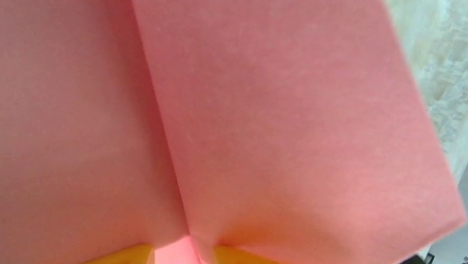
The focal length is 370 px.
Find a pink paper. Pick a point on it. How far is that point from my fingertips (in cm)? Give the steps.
Where the fingertips would meet: at (182, 262), depth ~ 9.4 cm
Pink paper: at (310, 165), depth ~ 7.1 cm
Ahead = object depth - fingertip depth = 7.1 - 9.4 = -2.3 cm
Right of the fingertips ~ 2.4 cm
Down from the fingertips ~ -2.7 cm
Distance = sqrt(ahead**2 + right**2 + down**2) = sqrt((-2.3)**2 + 2.4**2 + (-2.7)**2) = 4.3 cm
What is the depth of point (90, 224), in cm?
7.3
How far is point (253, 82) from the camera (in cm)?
6.7
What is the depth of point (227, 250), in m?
0.085
